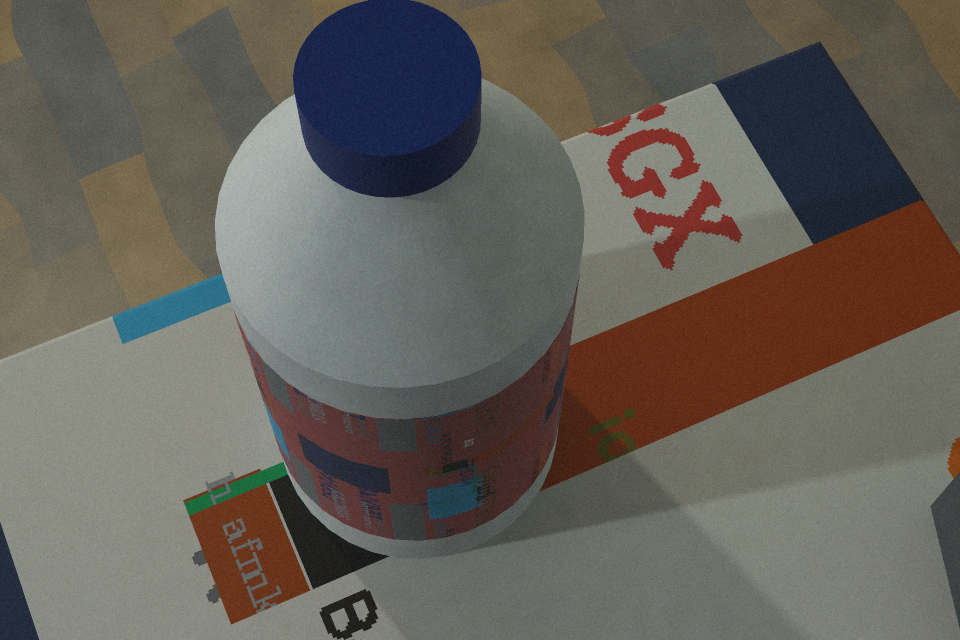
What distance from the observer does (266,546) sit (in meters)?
0.371

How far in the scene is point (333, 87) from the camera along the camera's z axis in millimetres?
245

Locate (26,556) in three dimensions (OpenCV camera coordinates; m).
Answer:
(-0.109, 0.057, 0.370)

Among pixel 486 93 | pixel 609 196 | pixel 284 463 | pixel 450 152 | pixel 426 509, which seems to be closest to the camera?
pixel 450 152

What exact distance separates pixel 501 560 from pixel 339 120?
0.158 metres

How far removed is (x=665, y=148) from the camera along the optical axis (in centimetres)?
41.9

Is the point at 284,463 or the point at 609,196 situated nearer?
the point at 284,463

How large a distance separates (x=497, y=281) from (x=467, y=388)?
22mm

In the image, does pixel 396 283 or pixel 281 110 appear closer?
pixel 396 283

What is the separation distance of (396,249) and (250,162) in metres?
0.039

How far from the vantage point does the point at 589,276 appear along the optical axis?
402 mm

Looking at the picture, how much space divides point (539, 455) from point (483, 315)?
3.37 inches

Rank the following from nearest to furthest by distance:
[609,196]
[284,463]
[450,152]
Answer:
[450,152]
[284,463]
[609,196]

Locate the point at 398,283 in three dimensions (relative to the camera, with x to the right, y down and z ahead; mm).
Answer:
(-14, -6, 263)

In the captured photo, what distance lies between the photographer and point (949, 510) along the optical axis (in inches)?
14.26

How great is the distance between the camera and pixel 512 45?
1267mm

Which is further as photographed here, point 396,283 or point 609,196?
point 609,196

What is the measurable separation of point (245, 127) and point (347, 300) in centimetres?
99.3

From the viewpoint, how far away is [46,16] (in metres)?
1.278

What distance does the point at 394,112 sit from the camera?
0.796ft

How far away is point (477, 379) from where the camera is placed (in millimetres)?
278

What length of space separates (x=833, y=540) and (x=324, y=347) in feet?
0.520

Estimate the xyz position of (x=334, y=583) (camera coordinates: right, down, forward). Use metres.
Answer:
(-0.035, 0.063, 0.367)
